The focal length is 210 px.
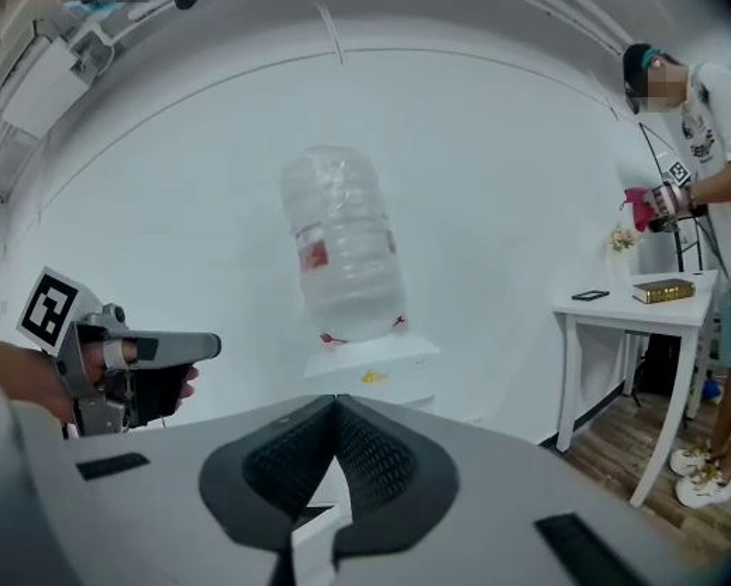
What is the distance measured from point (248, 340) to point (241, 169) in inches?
26.17

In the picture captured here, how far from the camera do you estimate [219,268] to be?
0.672m

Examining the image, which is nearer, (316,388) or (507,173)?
(316,388)

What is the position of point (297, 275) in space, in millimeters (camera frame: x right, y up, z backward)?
(-231, 61, -701)

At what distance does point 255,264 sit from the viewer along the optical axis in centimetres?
68.6

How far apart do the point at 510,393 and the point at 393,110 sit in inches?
50.54

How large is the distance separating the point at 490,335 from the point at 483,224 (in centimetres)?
42.7

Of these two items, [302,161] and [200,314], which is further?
[200,314]

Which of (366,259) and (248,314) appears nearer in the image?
(366,259)

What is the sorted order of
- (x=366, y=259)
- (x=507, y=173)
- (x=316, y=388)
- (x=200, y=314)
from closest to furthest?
(x=316, y=388) → (x=366, y=259) → (x=200, y=314) → (x=507, y=173)

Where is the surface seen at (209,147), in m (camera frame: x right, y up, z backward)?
(-0.658, 0.640, -0.663)

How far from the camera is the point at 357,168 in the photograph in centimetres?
46.7

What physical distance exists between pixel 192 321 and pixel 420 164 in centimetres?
107.7

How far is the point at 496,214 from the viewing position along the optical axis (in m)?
0.774

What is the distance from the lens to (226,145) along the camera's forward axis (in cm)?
67.1

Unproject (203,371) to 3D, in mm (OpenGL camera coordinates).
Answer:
(-622, -310, -659)

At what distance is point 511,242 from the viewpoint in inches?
30.70

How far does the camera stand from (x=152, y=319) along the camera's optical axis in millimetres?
636

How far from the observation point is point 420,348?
453 mm

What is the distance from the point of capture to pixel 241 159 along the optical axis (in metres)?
0.679

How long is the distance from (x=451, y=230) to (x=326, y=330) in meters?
0.578

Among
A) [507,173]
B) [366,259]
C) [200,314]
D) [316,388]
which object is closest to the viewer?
[316,388]

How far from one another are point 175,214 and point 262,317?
23.41 inches
